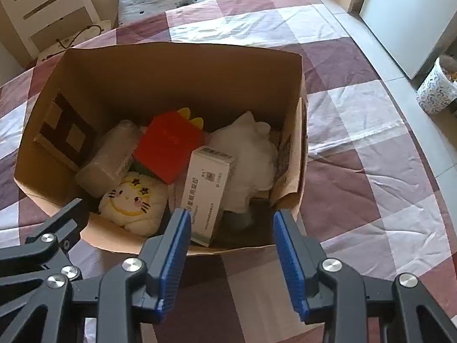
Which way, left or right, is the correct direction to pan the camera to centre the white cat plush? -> left
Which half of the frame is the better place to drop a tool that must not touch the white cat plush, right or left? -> right
